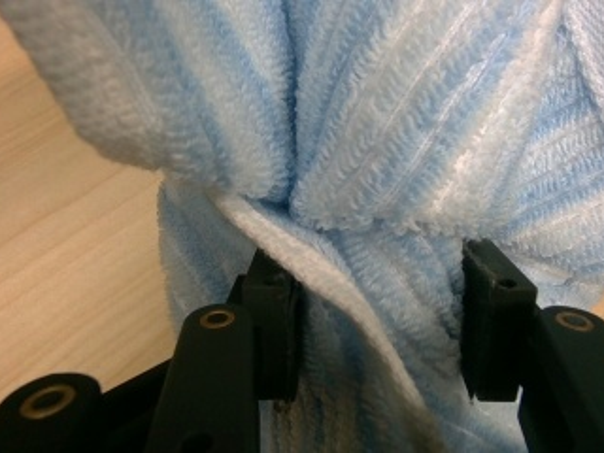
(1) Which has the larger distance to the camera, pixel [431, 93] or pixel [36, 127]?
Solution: pixel [36, 127]
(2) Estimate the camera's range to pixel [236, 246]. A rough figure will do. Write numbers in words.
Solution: four inches
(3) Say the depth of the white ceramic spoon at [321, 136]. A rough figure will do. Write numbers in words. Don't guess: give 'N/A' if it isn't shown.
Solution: N/A
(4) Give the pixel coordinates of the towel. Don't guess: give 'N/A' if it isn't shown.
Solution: [387, 142]
